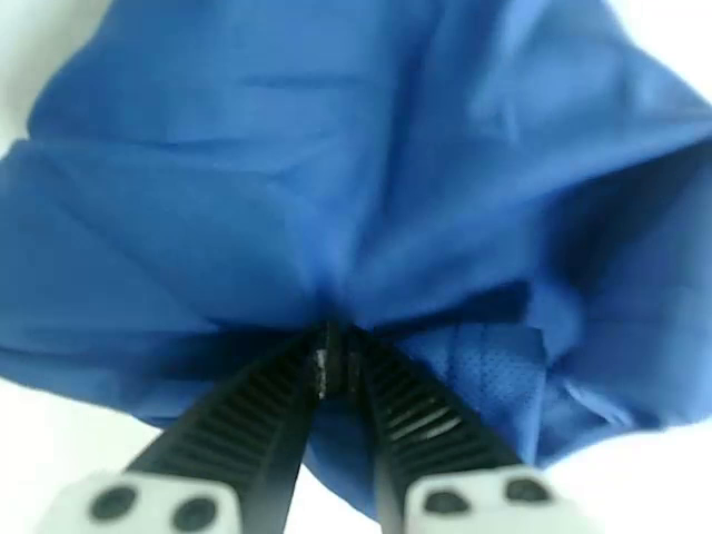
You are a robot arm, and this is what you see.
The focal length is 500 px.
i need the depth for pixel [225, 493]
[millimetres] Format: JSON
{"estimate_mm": 72}
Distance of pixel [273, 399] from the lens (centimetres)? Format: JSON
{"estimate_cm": 10.0}
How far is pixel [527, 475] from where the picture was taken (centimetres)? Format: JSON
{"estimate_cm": 7.6}
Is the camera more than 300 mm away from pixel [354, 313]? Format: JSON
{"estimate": false}
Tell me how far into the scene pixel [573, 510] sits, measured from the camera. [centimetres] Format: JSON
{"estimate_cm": 7.0}
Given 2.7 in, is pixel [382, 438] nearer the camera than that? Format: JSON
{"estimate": false}
